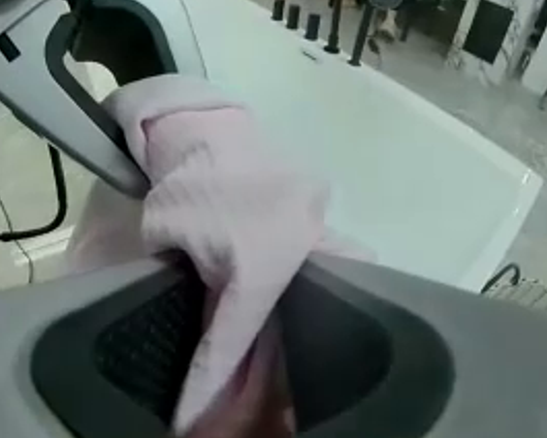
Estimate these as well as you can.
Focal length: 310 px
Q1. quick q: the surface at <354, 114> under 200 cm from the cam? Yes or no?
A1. Yes

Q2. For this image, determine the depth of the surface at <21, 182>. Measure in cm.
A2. About 111.6 cm

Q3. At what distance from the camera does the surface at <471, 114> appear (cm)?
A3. About 172.3 cm

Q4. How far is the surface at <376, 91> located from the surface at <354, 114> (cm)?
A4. About 10.9 cm

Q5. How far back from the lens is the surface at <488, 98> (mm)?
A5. About 1852 mm

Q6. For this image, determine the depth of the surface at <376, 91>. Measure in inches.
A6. About 31.4 in

